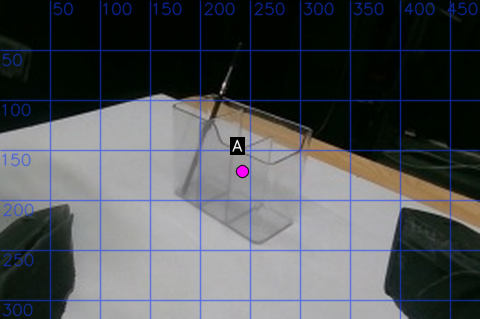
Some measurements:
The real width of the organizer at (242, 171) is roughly 14 cm.
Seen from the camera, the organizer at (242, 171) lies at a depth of 34 cm.
